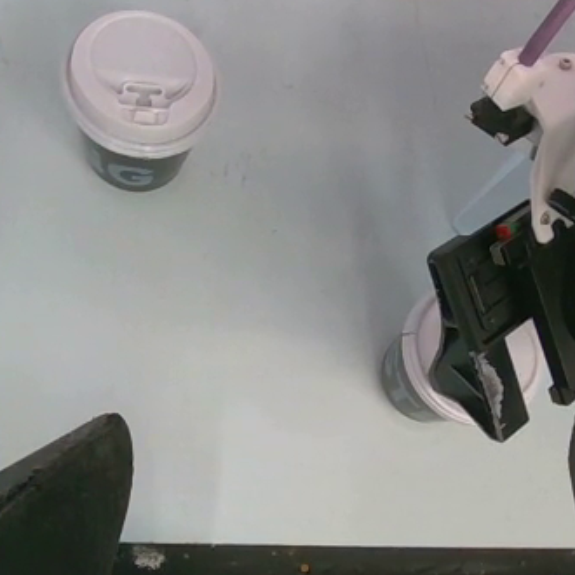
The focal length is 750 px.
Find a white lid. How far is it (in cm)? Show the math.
Position in the image: (140, 67)
Endpoints: (71, 50), (207, 118)
Apparent size = √((207 - 71)² + (118 - 50)²) = 152 px
True size ≈ 8.0 cm
Depth = focal length · true size / apparent size = 750 · 8.0 / 152 = 39.5 cm
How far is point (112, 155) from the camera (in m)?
0.443
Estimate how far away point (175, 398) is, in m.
0.484
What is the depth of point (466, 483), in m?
0.537
